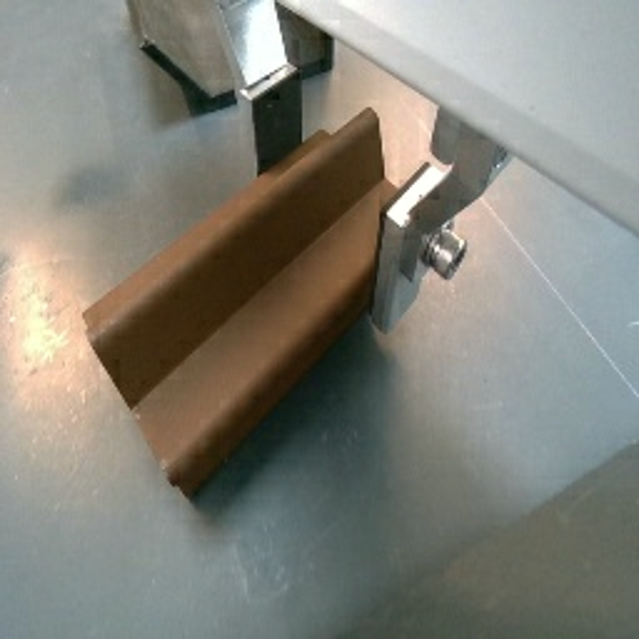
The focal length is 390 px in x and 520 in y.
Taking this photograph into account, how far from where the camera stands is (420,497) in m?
0.123

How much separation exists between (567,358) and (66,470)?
18.1 cm

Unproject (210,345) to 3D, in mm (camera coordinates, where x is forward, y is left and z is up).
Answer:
(131, 34, -7)

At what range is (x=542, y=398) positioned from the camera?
0.137 meters

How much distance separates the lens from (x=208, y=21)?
0.258 m

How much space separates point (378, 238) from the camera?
0.123 meters

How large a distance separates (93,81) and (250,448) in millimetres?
217

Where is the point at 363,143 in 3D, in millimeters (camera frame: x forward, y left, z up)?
(154, -20, 52)

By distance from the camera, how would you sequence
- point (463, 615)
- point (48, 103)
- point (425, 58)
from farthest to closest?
point (48, 103) > point (463, 615) > point (425, 58)

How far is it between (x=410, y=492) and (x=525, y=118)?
0.090 meters

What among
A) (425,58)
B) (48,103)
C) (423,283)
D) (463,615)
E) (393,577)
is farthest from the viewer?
(48,103)

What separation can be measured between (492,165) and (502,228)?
0.093 metres

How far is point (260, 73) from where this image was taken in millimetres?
137

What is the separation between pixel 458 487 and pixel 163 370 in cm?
9.9

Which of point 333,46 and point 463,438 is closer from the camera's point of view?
point 463,438

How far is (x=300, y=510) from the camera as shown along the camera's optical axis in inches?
4.82

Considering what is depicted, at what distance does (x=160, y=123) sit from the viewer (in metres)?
0.220

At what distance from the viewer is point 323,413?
0.137 m

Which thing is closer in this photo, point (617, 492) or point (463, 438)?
point (617, 492)

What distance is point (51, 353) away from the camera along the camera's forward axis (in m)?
0.153

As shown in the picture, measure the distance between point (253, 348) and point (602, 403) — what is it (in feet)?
0.403

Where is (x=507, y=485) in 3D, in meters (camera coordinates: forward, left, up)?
(0.124, -0.063, -0.040)

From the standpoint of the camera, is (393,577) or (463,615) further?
(393,577)
